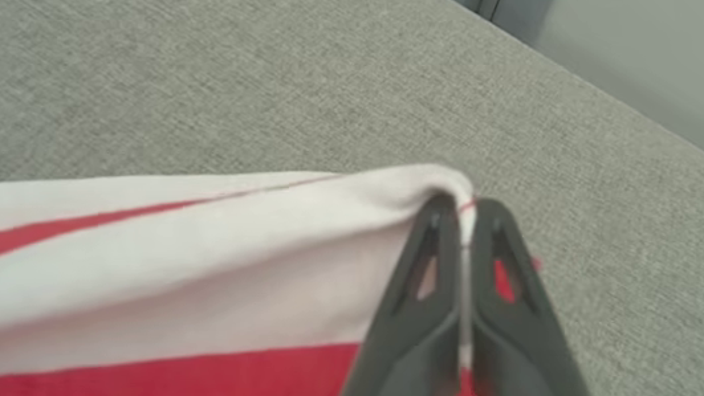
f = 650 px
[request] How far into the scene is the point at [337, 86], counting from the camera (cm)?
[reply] Looks like 21.2 centimeters.
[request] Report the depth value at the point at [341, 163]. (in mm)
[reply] I'd estimate 196 millimeters.
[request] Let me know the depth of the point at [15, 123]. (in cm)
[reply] It's 19.0 centimeters away.
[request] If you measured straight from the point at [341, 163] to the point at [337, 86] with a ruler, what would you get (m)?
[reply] Straight line: 0.030 meters.
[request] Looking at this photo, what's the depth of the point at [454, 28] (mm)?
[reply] The camera is 238 millimeters from the point at [454, 28].
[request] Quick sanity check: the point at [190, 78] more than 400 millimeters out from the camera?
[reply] no
